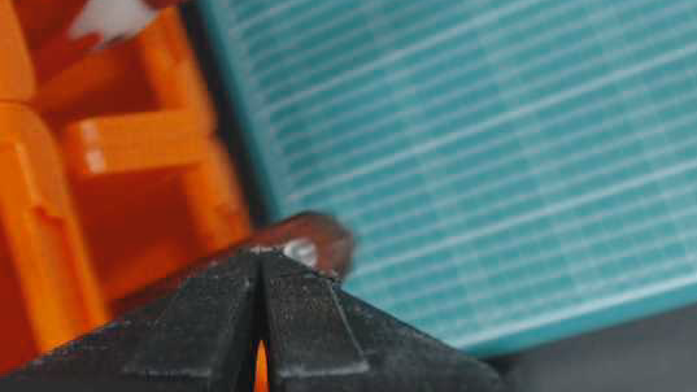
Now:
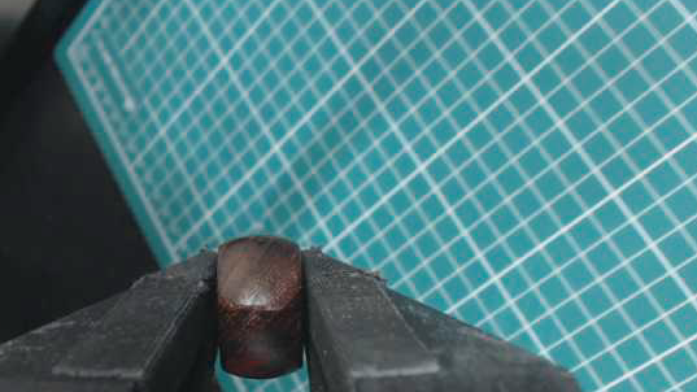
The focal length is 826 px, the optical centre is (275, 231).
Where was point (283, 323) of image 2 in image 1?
moved
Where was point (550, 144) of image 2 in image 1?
out of view
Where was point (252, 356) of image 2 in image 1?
moved
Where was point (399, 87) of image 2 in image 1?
out of view
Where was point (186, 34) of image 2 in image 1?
out of view
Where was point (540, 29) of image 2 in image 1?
out of view
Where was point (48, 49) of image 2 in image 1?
out of view
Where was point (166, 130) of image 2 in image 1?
out of view
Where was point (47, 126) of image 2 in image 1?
out of view
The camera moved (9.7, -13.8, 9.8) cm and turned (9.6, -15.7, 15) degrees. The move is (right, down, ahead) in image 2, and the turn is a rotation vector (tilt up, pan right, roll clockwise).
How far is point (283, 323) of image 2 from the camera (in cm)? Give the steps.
Same point in image 1: it moved, so can't triangulate
Depth: about 13.7 cm
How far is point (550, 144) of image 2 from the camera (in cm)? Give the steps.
Same point in image 1: out of view, so can't triangulate
Depth: about 26.8 cm
